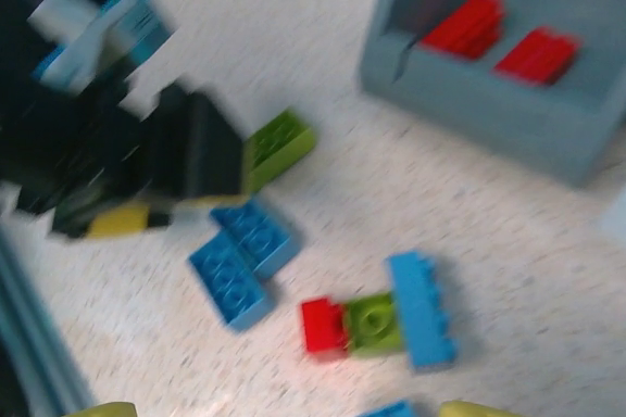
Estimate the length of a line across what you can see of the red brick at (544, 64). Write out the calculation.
Actual size ≈ 3.5 cm
Edges: (521, 40), (558, 78)
Size in pixels = √((558 − 521)² + (78 − 40)²) = 53 px
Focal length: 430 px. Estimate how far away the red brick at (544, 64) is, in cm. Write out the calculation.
Depth = focal length × actual size ÷ size in pixels = 430 × 3.5 ÷ 53 = 28.4 cm
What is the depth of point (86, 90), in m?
0.200
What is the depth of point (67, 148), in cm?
18.9
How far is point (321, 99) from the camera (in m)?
0.349
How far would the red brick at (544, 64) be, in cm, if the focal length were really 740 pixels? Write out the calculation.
Depth = focal length × actual size ÷ size in pixels = 740 × 3.5 ÷ 53 = 48.9 cm
